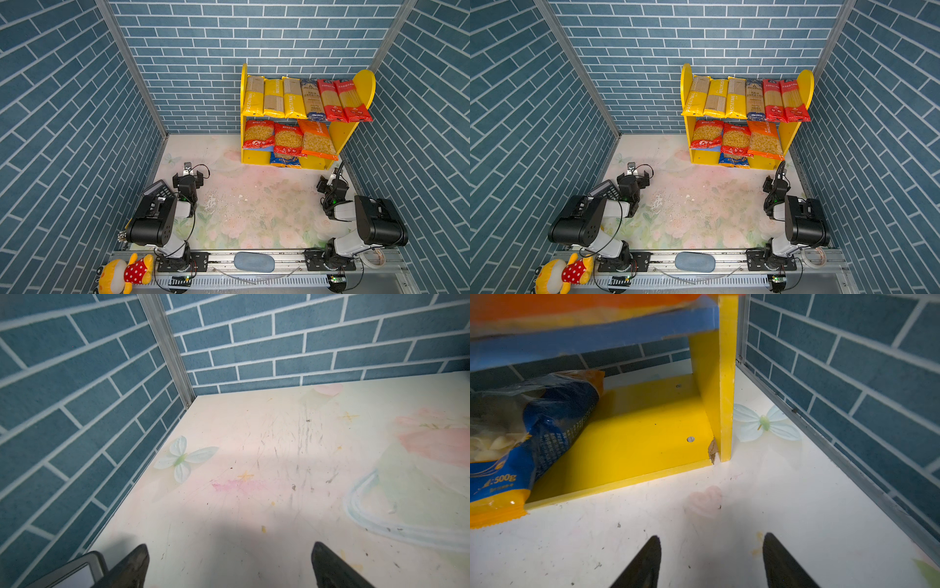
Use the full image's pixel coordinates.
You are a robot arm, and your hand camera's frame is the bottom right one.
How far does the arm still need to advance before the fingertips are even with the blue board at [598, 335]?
4.8 centimetres
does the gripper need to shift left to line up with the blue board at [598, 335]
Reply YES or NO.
YES
